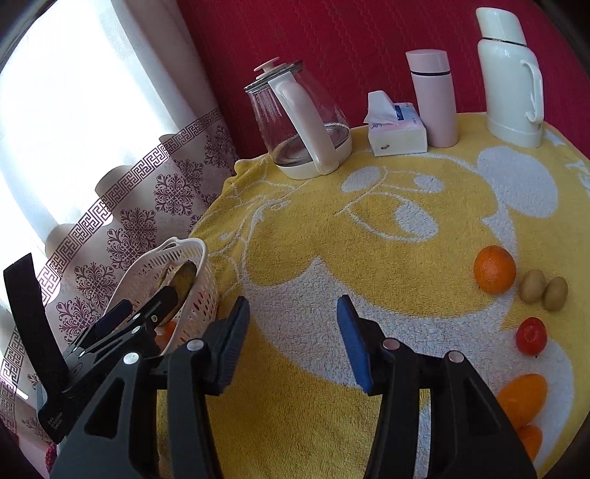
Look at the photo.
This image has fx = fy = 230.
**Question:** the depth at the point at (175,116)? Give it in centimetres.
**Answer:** Somewhere near 57.3 cm.

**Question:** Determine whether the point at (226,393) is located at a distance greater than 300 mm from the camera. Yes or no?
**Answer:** no

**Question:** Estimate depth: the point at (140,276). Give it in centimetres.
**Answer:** Somewhere near 27.0 cm.

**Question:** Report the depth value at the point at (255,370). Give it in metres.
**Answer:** Somewhere near 0.177 m.

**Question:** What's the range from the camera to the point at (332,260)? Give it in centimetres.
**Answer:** The point at (332,260) sits about 22.9 cm away.

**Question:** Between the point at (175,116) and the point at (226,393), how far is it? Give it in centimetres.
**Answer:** The distance is about 74.8 cm.

